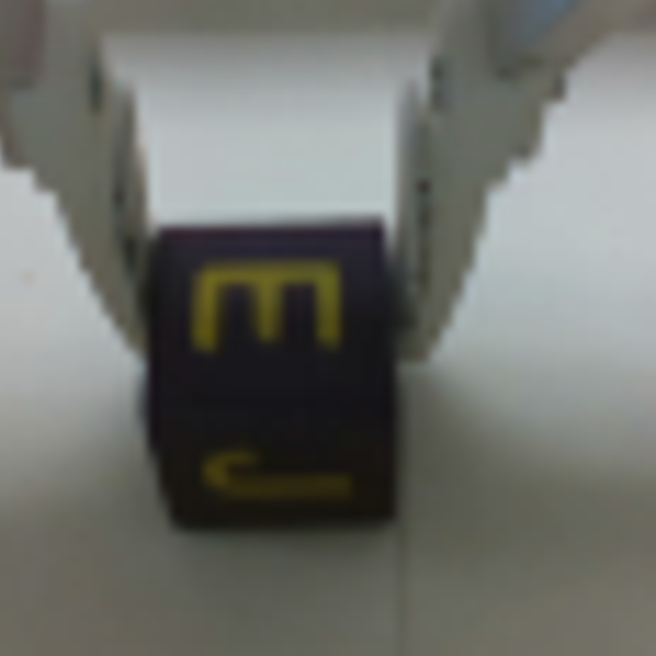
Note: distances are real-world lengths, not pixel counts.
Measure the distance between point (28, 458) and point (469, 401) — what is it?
77mm

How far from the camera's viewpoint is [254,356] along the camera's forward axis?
0.171m

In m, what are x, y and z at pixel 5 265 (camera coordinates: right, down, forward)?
(-0.061, -0.012, 0.224)

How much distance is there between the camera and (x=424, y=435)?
0.206 meters

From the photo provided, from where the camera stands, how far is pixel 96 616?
187 millimetres

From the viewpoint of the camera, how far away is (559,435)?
206mm

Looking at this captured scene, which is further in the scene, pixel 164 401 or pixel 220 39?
pixel 220 39

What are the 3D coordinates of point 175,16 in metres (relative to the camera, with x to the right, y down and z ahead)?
(-0.034, -0.069, 0.260)

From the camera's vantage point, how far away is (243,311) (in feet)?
0.554

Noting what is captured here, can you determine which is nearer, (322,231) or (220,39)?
(322,231)

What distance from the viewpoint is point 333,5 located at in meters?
0.261

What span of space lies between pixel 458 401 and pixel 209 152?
7.3 cm

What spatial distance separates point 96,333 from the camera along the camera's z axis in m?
0.216

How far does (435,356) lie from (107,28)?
107mm

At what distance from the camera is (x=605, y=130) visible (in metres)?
0.245

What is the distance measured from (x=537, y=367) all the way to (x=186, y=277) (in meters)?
0.073

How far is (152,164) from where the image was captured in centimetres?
23.6

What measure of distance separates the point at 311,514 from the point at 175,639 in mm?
28

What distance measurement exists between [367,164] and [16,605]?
0.106 m

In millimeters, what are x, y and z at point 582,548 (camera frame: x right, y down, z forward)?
(41, 36, 194)

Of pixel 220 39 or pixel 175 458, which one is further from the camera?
pixel 220 39
